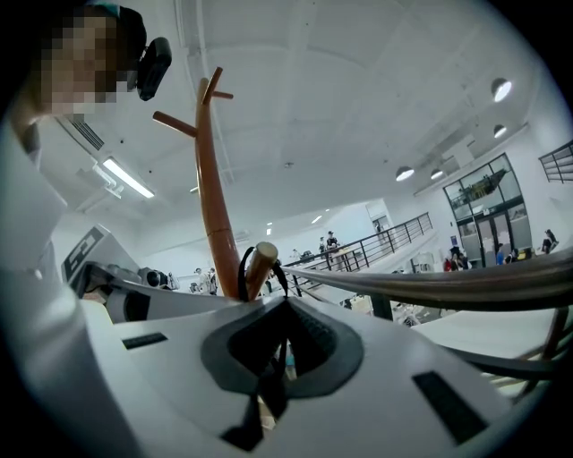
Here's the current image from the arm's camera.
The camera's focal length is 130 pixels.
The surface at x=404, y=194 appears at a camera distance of 425.1 centimeters.
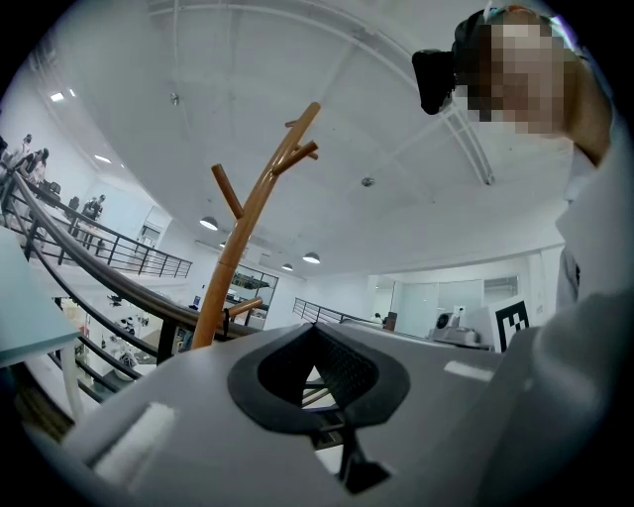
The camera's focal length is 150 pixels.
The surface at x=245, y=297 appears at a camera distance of 641.9 centimeters.
